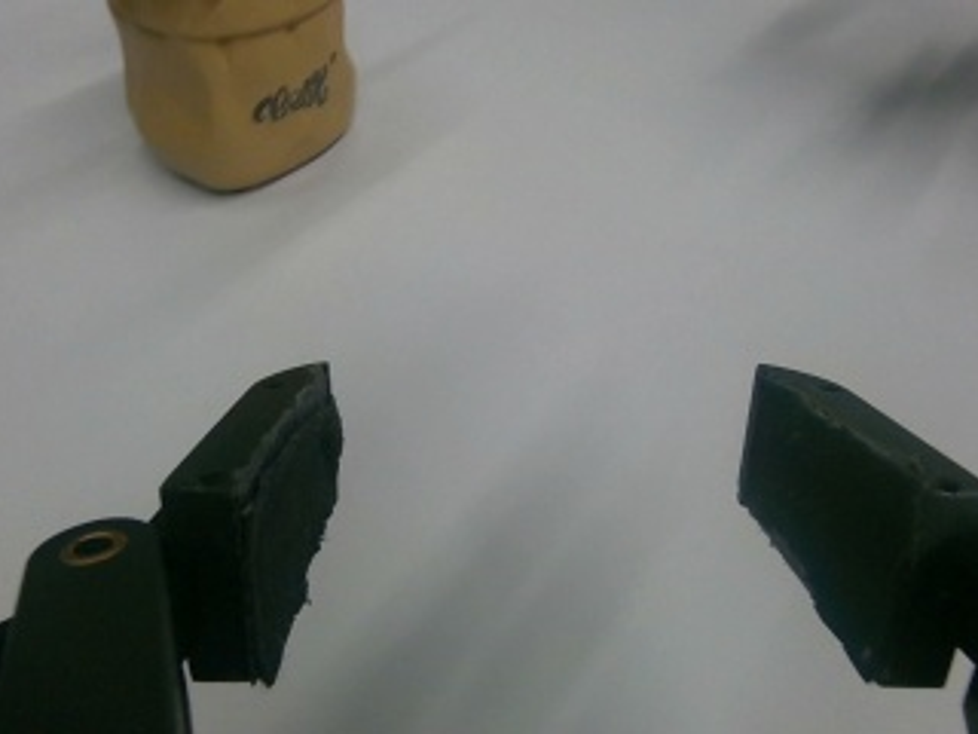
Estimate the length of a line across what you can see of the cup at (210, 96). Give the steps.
Physical size ≈ 8.0 cm
Edge pixels: (126, 96), (352, 96)
Apparent size = 352 − 126 = 226 px
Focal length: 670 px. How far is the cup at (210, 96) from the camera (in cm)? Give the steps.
Depth = focal length × physical size ÷ apparent size = 670 × 8.0 ÷ 226 = 23.7 cm
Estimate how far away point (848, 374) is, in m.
0.23
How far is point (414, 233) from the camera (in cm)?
25.0
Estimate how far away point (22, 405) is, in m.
0.20
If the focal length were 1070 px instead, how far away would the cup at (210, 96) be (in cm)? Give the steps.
Depth = focal length × physical size ÷ apparent size = 1070 × 8.0 ÷ 226 = 37.9 cm
